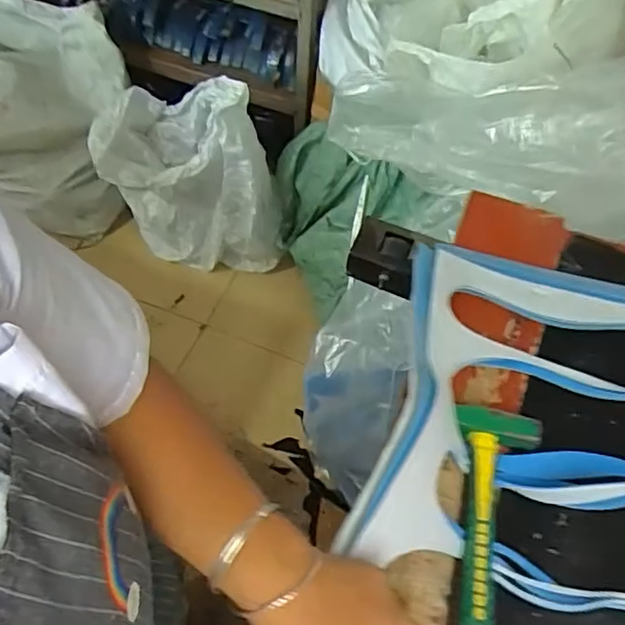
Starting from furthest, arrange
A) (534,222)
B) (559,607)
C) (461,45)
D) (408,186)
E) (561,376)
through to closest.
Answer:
1. (408,186)
2. (461,45)
3. (534,222)
4. (561,376)
5. (559,607)

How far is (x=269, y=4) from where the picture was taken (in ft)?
4.31

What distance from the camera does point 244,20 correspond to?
1.51m

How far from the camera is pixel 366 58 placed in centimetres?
127.9

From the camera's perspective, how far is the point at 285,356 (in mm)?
1666

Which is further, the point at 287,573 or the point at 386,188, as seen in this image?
the point at 386,188

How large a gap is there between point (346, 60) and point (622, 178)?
0.82 m

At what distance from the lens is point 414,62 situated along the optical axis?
1.07 m

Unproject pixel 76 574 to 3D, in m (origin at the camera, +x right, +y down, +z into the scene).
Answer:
(-0.097, 0.108, 0.246)

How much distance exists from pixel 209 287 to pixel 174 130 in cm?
44.5

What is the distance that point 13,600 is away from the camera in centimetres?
21.5

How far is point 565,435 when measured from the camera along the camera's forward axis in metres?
0.57

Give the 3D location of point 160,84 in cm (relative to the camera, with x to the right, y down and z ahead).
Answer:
(-41.0, -61.5, 161.5)

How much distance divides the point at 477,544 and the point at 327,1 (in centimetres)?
121.7

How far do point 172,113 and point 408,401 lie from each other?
4.233 ft

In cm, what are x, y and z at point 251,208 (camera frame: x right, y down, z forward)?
(-15.9, -27.3, 156.8)

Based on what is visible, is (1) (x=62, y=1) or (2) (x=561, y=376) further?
(1) (x=62, y=1)

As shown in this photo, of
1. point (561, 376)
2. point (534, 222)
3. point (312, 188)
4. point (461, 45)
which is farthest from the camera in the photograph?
point (312, 188)

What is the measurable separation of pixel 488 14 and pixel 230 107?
21.04 inches

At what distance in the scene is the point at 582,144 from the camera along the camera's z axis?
0.65 meters

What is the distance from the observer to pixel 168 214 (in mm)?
1646

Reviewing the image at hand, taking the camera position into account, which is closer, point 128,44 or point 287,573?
point 287,573

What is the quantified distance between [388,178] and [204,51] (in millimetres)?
633
